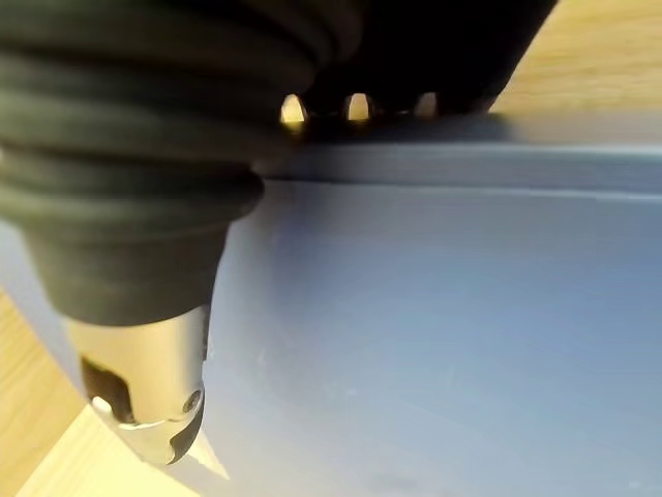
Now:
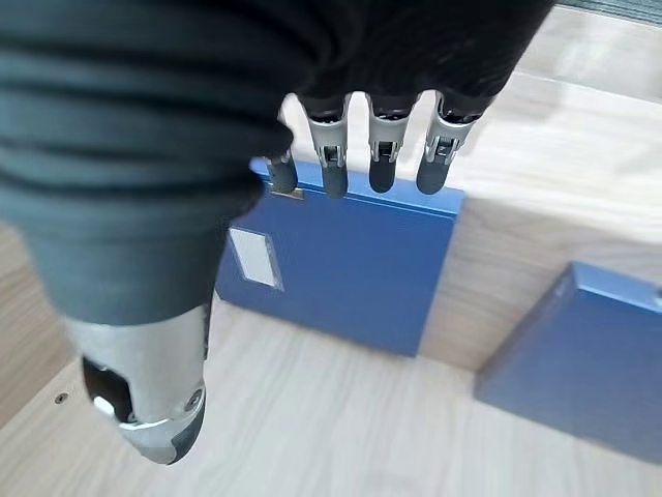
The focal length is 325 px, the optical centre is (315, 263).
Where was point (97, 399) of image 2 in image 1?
on the gripper
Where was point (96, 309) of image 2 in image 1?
on the gripper
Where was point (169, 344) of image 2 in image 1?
on the gripper
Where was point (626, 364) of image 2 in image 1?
out of view
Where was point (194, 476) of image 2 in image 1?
out of view
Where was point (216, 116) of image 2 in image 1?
on the gripper
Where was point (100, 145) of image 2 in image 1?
on the gripper
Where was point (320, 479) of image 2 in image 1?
out of view
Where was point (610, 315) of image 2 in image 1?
out of view
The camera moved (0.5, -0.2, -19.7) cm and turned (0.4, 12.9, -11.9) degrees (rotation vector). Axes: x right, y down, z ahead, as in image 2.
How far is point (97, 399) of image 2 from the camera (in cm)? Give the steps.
In image 1: it moves with the camera, so can't triangulate
Depth ≈ 7.1 cm
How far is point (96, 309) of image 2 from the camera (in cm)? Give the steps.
In image 1: it moves with the camera, so can't triangulate
Depth ≈ 5.8 cm
